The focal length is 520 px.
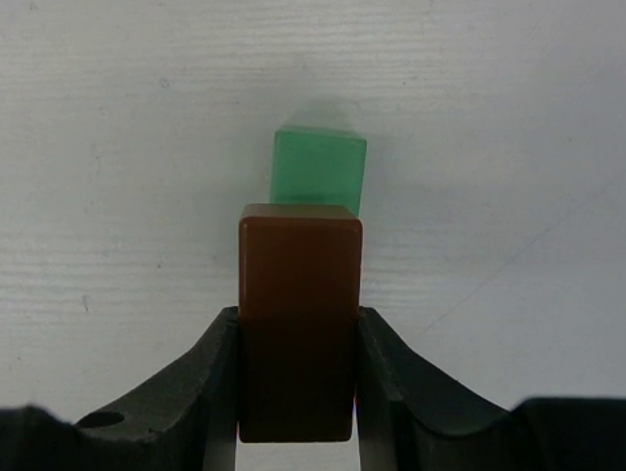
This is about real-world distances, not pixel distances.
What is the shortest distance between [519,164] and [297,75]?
0.296 ft

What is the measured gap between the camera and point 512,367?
8.72 inches

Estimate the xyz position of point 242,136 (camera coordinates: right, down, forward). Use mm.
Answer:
(-26, -36, 192)

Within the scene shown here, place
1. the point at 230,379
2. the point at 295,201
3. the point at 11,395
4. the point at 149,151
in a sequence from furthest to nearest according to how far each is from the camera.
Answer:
the point at 11,395 → the point at 149,151 → the point at 295,201 → the point at 230,379

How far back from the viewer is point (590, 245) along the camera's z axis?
0.209 m

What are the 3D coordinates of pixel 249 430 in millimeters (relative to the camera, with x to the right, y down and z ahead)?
(-16, 49, 132)

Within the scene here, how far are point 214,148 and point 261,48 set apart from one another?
0.128ft

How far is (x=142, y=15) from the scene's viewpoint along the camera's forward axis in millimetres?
180

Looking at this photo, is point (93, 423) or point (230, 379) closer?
point (93, 423)

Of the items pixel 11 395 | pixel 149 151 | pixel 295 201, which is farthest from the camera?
pixel 11 395

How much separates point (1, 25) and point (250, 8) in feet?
0.281

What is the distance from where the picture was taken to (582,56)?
0.191m

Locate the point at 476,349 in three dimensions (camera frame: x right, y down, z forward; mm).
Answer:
(68, 48, 219)

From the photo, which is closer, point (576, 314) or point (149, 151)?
point (149, 151)

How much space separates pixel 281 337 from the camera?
12.8 cm

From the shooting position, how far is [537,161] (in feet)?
0.656

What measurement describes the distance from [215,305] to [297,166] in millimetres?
73

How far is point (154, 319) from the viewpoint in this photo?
8.23 inches

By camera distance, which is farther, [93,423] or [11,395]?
[11,395]

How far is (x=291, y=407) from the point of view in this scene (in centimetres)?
13.1

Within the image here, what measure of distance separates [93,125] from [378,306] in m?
0.128

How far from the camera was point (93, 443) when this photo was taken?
0.141 ft

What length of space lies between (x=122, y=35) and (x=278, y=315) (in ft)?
0.390
